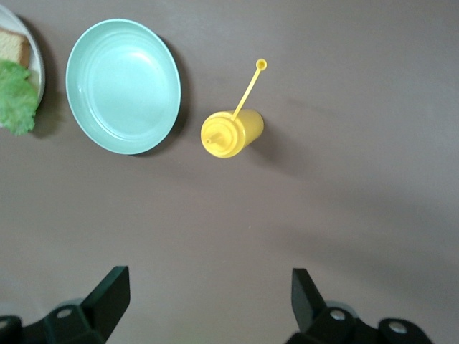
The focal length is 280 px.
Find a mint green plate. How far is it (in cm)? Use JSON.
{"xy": [123, 80], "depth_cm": 44.1}
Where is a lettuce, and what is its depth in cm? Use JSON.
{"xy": [18, 94], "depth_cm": 45.6}
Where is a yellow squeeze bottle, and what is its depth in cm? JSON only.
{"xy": [228, 132], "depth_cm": 27.4}
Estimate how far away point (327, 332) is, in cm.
9.4
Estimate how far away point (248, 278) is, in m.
0.479
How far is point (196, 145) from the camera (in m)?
0.443
